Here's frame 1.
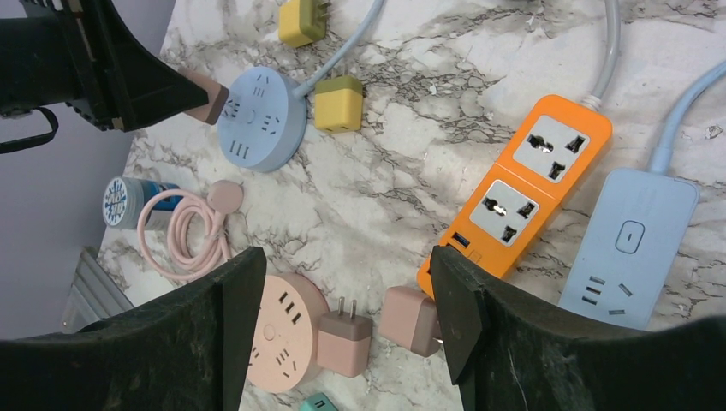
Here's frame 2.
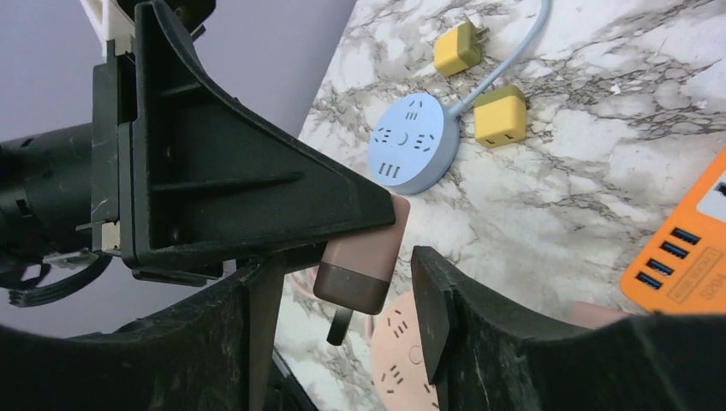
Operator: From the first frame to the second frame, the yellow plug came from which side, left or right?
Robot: Left.
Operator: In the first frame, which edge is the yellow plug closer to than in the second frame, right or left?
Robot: Left.
